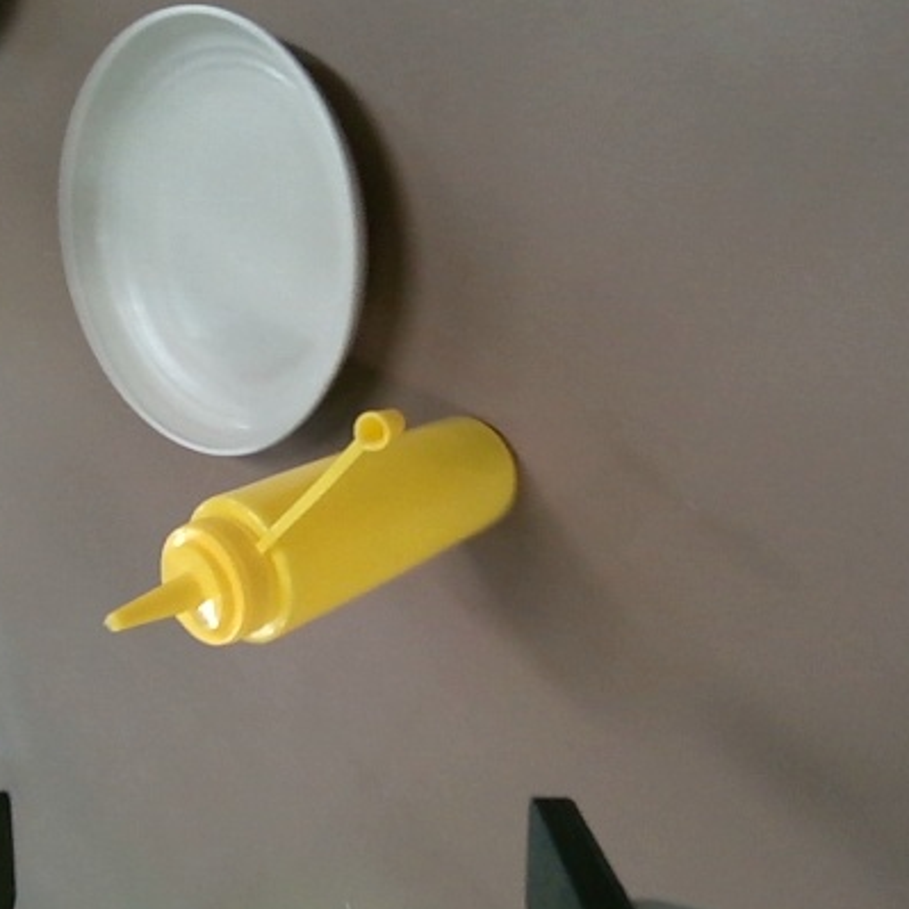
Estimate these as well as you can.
Looking at this frame, how far are the fingertips from the glossy yellow plastic squeeze bottle @ (x=340, y=529)? Tell me briefly. approx 0.118 metres
